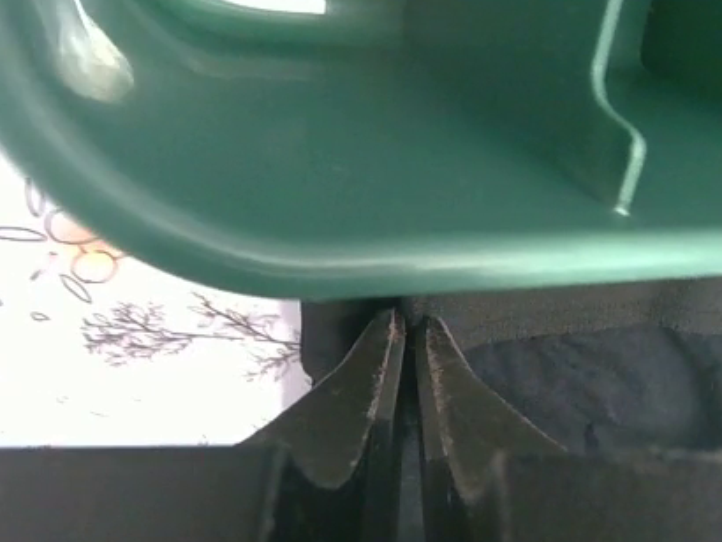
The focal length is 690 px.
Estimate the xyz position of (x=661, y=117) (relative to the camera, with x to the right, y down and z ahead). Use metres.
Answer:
(0.054, -0.028, 0.119)

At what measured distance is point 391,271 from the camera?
0.062 meters

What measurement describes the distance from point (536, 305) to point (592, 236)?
0.376 ft

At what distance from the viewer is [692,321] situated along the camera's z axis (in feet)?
0.652

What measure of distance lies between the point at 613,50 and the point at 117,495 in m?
0.148

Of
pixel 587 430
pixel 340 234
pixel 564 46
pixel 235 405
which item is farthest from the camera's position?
pixel 587 430

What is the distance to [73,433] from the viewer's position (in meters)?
0.161

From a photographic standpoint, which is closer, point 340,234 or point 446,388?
point 340,234

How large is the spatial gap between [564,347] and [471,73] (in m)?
0.106

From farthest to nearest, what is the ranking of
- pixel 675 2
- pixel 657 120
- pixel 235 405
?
pixel 235 405, pixel 675 2, pixel 657 120

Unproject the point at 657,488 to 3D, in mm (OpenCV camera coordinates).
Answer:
(14, 10, 32)

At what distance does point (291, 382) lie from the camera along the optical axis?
172 mm

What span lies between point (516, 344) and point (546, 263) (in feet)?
0.400

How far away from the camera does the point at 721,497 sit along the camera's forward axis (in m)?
0.031

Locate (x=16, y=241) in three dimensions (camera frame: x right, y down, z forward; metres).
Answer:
(-0.066, -0.006, 0.138)

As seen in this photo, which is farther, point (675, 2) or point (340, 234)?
point (675, 2)

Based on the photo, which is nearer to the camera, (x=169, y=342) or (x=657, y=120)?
(x=657, y=120)

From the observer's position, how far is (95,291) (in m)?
0.147

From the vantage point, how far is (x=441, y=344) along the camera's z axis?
0.122 metres

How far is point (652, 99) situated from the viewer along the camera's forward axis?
0.439 feet

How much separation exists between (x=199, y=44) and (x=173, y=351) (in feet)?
0.229

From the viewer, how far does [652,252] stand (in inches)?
2.83
